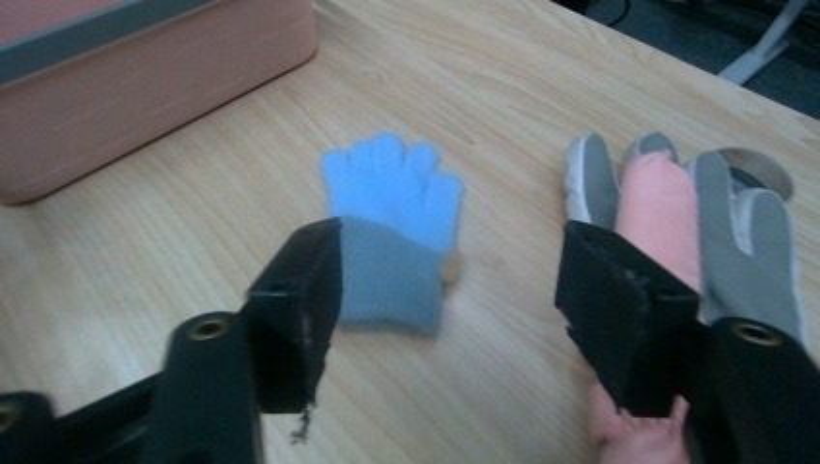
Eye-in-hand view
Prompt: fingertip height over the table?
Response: I'd estimate 10.5 cm.

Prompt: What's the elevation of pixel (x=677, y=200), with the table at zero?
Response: Its height is 5.9 cm.

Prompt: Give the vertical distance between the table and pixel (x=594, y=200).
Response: Its height is 2.7 cm.

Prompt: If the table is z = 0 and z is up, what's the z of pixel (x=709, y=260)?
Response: It's 3.6 cm up.

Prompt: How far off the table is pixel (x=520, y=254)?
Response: It's 0.0 cm up.

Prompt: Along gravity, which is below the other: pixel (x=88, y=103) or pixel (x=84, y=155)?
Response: Pixel (x=84, y=155) is lower.

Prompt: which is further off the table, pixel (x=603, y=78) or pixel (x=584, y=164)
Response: It's pixel (x=584, y=164).

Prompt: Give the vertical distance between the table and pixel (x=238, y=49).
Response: It's 3.7 cm up.

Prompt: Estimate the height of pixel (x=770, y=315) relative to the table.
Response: It's 3.3 cm up.

